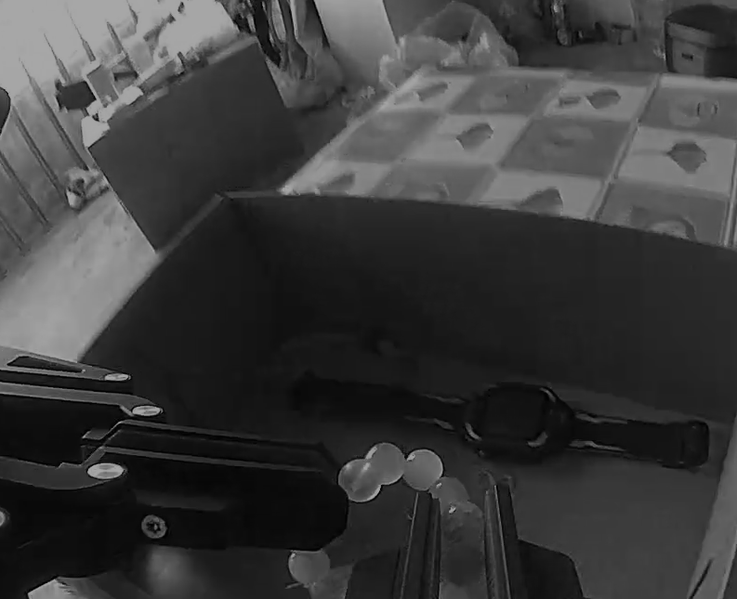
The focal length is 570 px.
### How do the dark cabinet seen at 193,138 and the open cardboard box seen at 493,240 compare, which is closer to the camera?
The open cardboard box.

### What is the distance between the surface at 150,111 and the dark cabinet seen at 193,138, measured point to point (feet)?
0.5 ft.

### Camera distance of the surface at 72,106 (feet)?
5.8 ft.

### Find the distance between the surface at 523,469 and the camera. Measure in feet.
0.9 ft.

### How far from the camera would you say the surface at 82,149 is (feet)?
7.7 ft.

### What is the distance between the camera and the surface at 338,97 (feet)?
6.4 ft.

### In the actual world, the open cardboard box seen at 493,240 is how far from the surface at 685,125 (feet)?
1.1 ft.

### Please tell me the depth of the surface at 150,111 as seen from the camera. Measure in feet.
4.7 ft.

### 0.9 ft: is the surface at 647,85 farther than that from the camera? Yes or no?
Yes.

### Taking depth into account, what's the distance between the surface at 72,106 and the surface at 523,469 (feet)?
6.8 ft.

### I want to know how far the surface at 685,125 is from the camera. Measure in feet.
1.5 ft.

